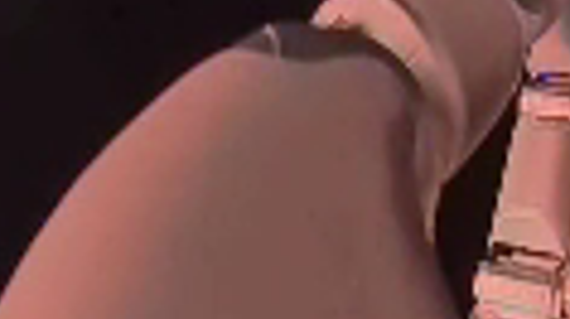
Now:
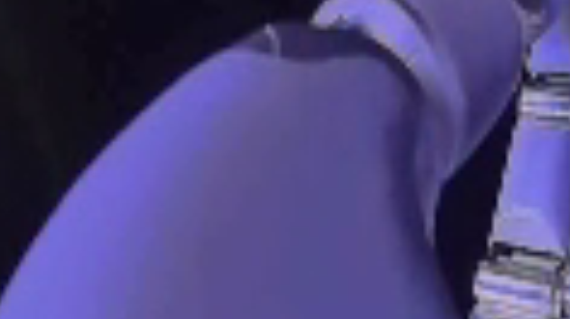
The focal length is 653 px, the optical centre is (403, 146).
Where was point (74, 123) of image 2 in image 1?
[84, 69]
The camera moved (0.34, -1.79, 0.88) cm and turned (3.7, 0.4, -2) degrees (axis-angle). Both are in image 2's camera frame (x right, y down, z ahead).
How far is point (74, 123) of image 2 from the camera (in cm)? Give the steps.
In image 1: (84, 69)
Lens distortion: too large to triangulate
Estimated depth ~ 69.5 cm
